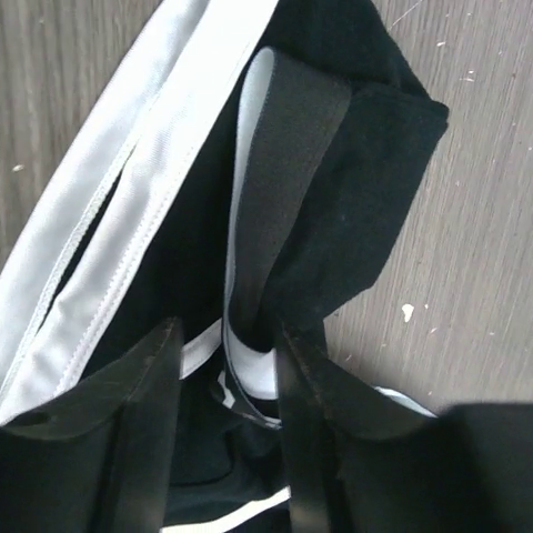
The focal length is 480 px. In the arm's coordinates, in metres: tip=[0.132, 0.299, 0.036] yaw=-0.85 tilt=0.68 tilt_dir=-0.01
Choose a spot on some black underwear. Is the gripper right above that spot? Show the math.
Black underwear: pixel (332, 150)
Where the gripper would land: (225, 330)
Error right in the picture ~ 0.030 m
Error up in the picture ~ 0.054 m
Picture right, in the arm's axes = (cos(yaw), sin(yaw)) = (cos(-0.85), sin(-0.85)) = (0.660, -0.751)
Picture up, in the arm's axes = (-sin(yaw), cos(yaw)) = (0.751, 0.660)
Move = error right * picture right + error up * picture up = 0.030 * (0.660, -0.751) + 0.054 * (0.751, 0.660) = (0.060, 0.013) m
New position = tip + move = (0.132, 0.299) + (0.060, 0.013) = (0.192, 0.312) m
Distance to move = sqrt(0.060**2 + 0.013**2) = 0.061 m
Lined up (within 0.02 m)? 0.061 >= 0.02, so no
